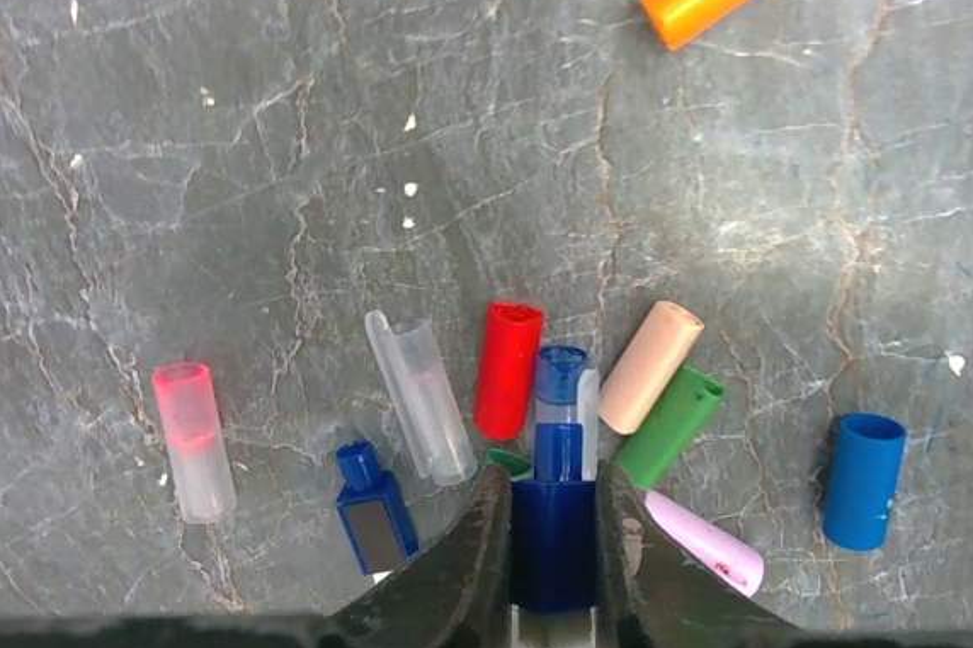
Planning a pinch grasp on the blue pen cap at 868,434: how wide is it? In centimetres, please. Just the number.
1.5
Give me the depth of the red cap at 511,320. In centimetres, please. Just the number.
16.3
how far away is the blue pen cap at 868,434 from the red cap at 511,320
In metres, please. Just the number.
0.089
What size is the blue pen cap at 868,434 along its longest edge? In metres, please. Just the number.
0.033
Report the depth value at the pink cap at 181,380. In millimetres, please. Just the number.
168
